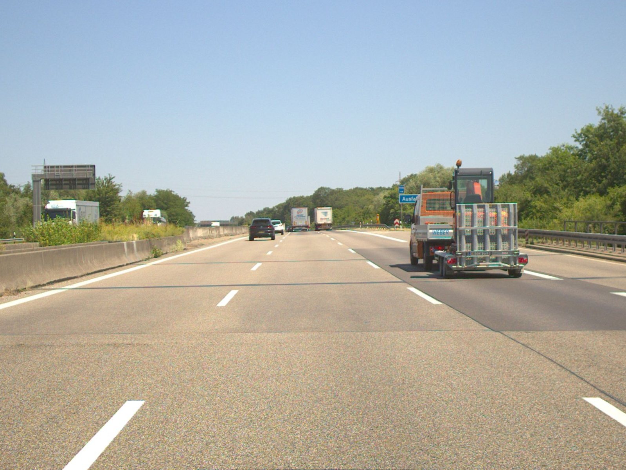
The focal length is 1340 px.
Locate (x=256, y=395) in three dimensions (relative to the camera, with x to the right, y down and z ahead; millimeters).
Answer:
(-496, 1382, 11660)

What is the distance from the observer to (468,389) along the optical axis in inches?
475

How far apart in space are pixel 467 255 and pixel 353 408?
22099mm

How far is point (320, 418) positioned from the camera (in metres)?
10.3

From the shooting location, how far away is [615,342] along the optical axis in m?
16.3

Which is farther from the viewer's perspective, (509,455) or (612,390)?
(612,390)

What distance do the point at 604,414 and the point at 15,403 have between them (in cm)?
487

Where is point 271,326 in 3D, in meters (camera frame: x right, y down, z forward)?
(-0.59, 1.28, 18.99)

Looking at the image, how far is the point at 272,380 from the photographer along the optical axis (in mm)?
12758

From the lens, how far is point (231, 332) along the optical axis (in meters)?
18.1

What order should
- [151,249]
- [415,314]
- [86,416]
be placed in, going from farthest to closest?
[151,249], [415,314], [86,416]

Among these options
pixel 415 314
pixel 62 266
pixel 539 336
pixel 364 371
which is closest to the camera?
pixel 364 371

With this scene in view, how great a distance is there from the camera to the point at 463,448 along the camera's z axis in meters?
9.01

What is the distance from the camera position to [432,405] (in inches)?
430

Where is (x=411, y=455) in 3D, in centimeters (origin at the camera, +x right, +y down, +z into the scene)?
(64, 142, 871)

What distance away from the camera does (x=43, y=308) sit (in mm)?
23435

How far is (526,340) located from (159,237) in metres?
40.5

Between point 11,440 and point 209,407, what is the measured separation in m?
2.04

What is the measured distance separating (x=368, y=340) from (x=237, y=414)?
6294 millimetres

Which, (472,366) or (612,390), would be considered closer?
(612,390)

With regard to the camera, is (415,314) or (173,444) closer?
(173,444)

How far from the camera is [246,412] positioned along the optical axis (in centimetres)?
1059

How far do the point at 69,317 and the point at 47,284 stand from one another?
9.66 metres
